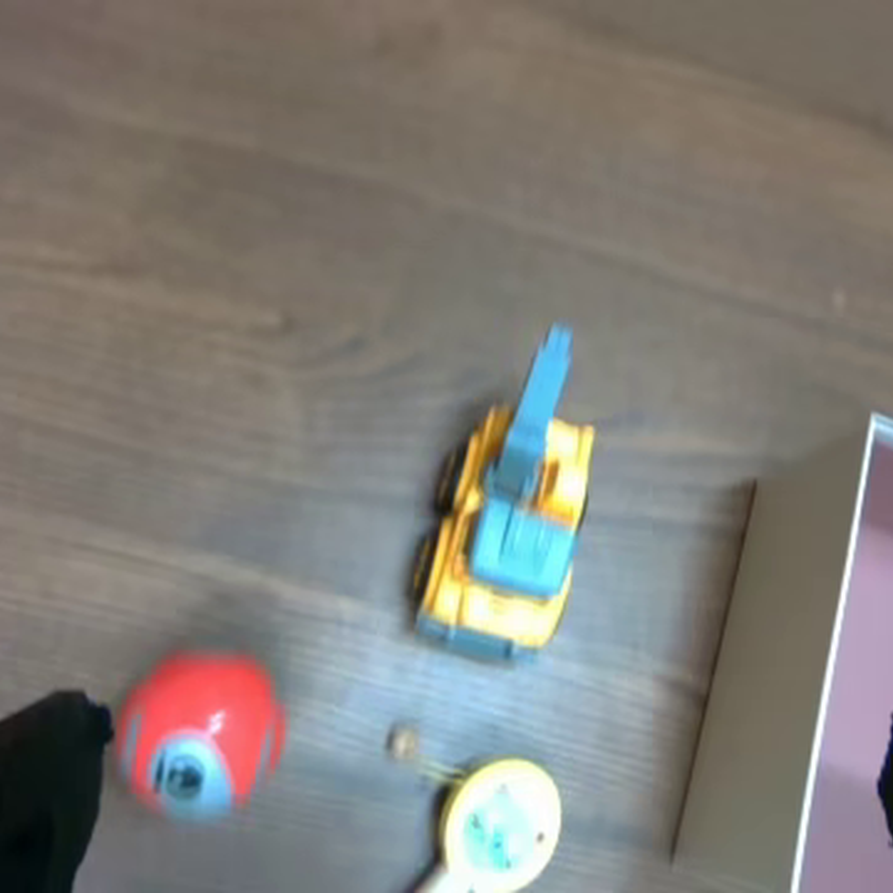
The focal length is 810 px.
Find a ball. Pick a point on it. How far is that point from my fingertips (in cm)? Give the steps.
Where the fingertips would meet: at (488, 733), depth ≈ 9.5 cm
Ball: at (199, 718), depth ≈ 27.2 cm
Forward = object depth - fingertip depth = 27.2 - 9.5 = 17.7 cm
Right of the fingertips ≈ -10.0 cm
Down from the fingertips ≈ 5.8 cm
Distance = √(forward² + right² + down²) = √(17.7² + (-10.0)² + 5.8²) = 21.1 cm
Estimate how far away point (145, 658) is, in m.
0.326
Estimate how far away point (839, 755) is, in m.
0.380
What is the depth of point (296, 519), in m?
0.358
